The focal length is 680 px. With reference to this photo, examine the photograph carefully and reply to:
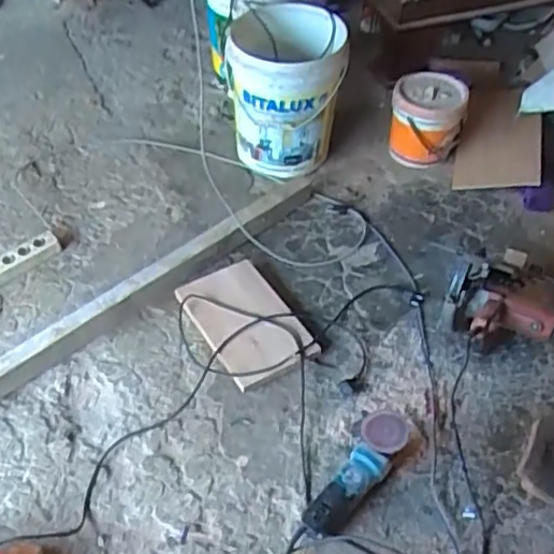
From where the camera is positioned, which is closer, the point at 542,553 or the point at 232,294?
the point at 542,553

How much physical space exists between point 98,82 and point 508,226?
4.283ft

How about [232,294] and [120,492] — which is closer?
[120,492]

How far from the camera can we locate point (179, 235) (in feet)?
5.920

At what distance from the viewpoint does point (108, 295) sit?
156.9 cm

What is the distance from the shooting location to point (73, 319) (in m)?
1.526

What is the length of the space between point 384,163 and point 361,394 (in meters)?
0.774

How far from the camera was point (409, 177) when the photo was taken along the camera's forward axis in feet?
6.551

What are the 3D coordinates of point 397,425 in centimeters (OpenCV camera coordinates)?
(23.0, 28.4, 130.5)

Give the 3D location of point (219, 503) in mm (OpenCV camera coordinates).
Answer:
(-112, 443, 1310)

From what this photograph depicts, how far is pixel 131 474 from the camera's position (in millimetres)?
1352

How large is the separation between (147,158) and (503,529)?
132.0cm

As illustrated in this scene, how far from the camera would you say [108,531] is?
126.8 cm

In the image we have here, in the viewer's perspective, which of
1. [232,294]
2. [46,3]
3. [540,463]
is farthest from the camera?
[46,3]

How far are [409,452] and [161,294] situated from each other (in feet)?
2.164

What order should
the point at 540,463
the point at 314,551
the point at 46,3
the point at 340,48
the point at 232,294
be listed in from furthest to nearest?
1. the point at 46,3
2. the point at 340,48
3. the point at 232,294
4. the point at 540,463
5. the point at 314,551

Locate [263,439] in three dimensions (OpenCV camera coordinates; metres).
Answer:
(-0.028, 0.336, 1.394)

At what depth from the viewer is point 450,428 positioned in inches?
55.31

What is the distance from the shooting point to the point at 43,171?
6.267 ft

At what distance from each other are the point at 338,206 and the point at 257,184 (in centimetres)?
23.8

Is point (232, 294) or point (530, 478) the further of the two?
point (232, 294)

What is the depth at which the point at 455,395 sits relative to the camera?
1489mm

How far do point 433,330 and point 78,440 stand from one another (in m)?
0.833
